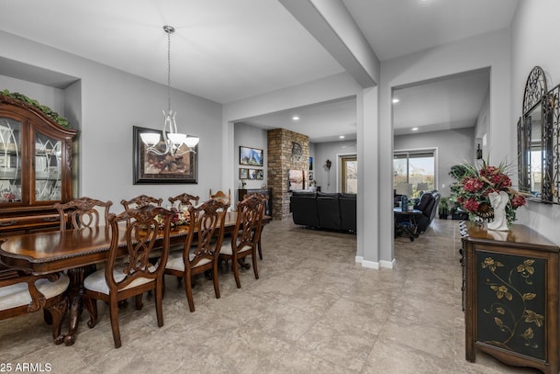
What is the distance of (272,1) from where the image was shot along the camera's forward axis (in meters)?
2.39

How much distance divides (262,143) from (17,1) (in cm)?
585

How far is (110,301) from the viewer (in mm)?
1839

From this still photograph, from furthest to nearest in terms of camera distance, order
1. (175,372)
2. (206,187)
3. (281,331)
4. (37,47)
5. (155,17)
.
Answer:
(206,187), (37,47), (155,17), (281,331), (175,372)

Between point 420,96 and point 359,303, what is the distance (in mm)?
4267

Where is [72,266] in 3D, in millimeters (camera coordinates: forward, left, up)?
(1737, 1360, -517)

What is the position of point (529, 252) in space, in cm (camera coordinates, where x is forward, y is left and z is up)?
(150, -141, -37)

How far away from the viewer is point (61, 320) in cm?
190

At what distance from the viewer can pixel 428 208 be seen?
521 centimetres

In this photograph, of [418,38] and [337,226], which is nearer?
[418,38]

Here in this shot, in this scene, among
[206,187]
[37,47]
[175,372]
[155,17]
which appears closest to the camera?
[175,372]

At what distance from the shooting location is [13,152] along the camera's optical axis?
117 inches

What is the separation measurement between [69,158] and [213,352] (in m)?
3.06

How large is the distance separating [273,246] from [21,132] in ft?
11.9

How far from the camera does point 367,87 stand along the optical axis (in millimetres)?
3511

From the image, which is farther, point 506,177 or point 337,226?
point 337,226

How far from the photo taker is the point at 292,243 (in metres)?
4.92

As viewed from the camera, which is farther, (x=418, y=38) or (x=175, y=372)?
(x=418, y=38)

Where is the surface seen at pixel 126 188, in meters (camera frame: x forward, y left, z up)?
(3.94, 2.28, -0.03)

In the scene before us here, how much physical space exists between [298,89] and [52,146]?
3437mm

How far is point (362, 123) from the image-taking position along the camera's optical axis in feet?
11.9

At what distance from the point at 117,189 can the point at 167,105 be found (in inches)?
62.2

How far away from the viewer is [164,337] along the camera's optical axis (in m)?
1.96
